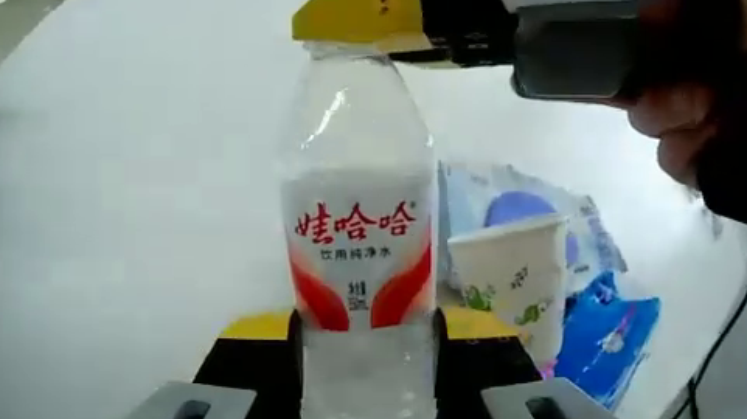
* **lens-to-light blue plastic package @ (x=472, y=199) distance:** 9.9 in.
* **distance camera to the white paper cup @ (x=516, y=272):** 5.6 in.
